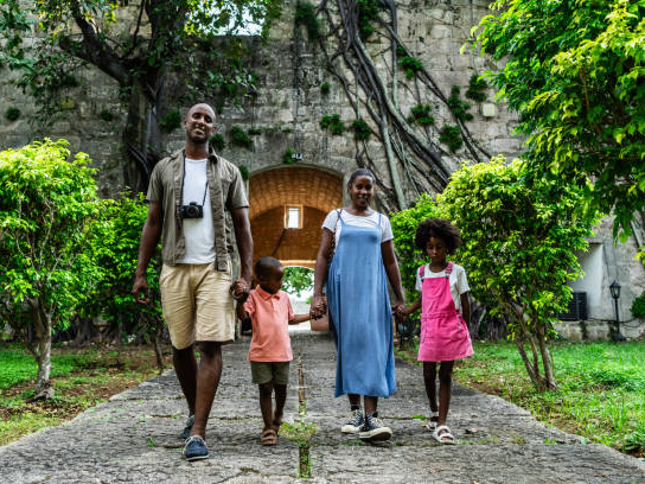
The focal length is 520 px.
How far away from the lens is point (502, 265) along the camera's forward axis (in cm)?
437

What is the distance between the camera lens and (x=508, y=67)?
4030mm

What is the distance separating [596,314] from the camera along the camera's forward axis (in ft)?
33.5

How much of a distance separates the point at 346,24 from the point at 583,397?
854 cm

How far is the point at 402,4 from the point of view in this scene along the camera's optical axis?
34.8 feet

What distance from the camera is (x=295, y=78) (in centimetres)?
1023

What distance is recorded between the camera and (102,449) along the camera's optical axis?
242 cm

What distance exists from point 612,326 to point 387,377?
8.90m

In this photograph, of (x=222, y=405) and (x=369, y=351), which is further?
(x=222, y=405)

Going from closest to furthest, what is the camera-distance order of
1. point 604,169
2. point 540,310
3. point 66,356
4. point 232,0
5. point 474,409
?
point 604,169 → point 474,409 → point 540,310 → point 66,356 → point 232,0

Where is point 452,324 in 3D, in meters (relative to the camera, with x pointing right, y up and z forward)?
(0.72, -0.46, 2.92)

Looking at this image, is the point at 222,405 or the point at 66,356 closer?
the point at 222,405

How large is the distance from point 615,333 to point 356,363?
899 cm

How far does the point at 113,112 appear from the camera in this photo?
33.0 feet

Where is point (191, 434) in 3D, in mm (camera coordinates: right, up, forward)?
(-578, -849, 2288)

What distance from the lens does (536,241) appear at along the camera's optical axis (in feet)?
13.8

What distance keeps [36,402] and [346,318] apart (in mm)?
2669

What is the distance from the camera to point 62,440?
8.49 ft

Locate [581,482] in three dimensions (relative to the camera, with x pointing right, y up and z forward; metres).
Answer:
(0.97, -0.90, 1.98)

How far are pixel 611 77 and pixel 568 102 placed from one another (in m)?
0.27

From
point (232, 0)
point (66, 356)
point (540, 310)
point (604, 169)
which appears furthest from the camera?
point (232, 0)

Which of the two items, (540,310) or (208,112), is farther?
(540,310)

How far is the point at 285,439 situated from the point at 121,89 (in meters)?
7.90
